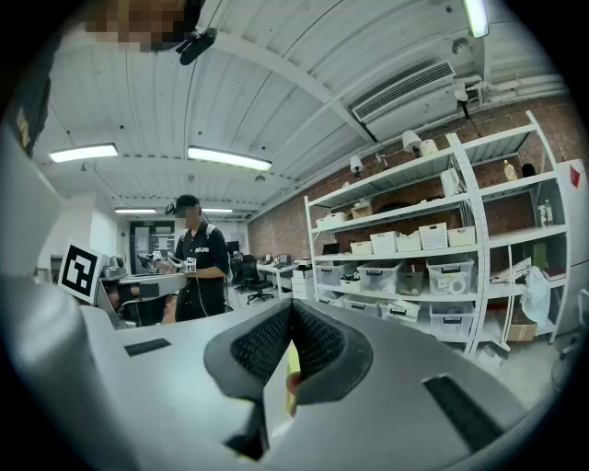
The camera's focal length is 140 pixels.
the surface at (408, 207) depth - 3.6 ft
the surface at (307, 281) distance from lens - 8.3 ft
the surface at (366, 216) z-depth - 4.8 ft
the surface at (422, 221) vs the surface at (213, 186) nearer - The surface at (422, 221)
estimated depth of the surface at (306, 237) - 10.8 ft
